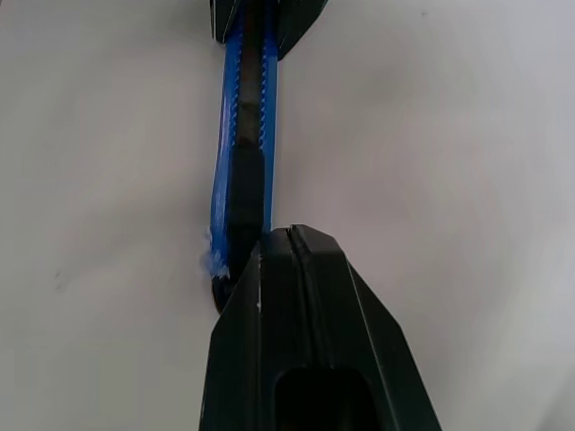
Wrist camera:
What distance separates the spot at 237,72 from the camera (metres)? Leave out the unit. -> 0.117
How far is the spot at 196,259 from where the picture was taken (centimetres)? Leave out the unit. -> 10.9
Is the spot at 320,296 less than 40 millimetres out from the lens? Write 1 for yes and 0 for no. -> 0
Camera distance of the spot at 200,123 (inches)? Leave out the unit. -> 4.7
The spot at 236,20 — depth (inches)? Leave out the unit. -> 4.8
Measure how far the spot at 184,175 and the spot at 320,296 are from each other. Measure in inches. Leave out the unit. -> 2.5
